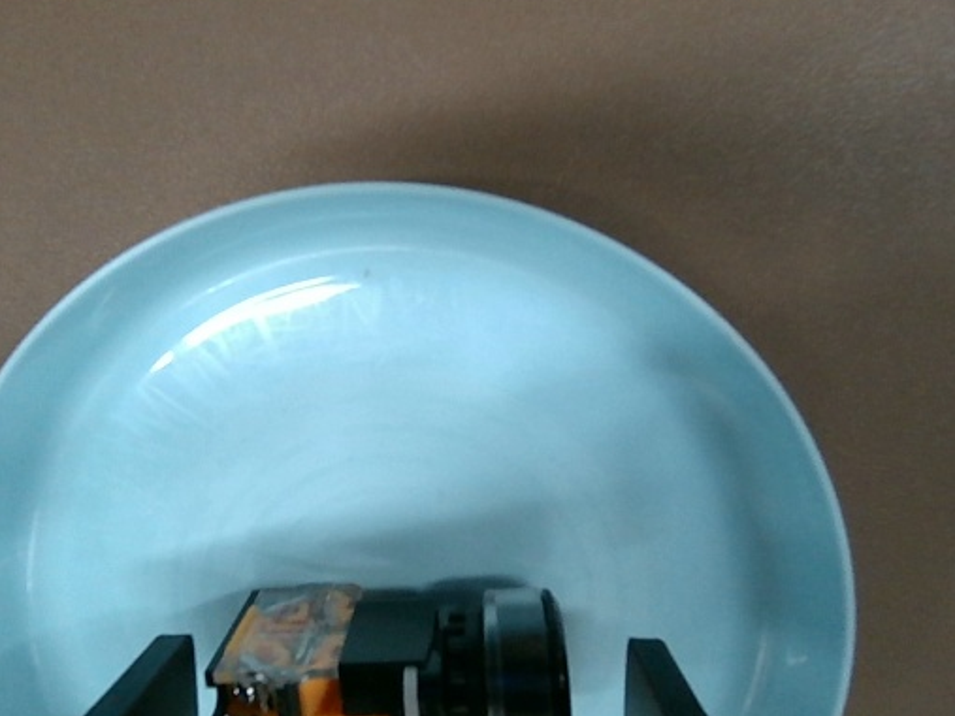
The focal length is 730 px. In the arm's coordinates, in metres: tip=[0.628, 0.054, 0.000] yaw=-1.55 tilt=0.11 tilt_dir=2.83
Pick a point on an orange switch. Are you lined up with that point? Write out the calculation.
Orange switch: pixel (383, 696)
Going straight down, the gripper lands at: (410, 678)
Offset right in the picture ~ -0.002 m
Offset up in the picture ~ 0.015 m (measured in the arm's xy plane; from this camera angle, the point appears below the landing spot)
Picture right, in the arm's axes = (cos(yaw), sin(yaw)) = (cos(-1.55), sin(-1.55)) = (0.021, -1.000)
Picture up, in the arm's axes = (-sin(yaw), cos(yaw)) = (1.000, 0.021)
Move = offset right * picture right + offset up * picture up = -0.002 * (0.021, -1.000) + 0.015 * (1.000, 0.021) = (0.015, 0.002) m
Target = tip + move = (0.628, 0.054) + (0.015, 0.002) = (0.643, 0.056) m
Distance to move = sqrt(0.015**2 + 0.002**2) = 0.015 m
Lined up (within 0.02 m)? 0.015 < 0.02, so yes
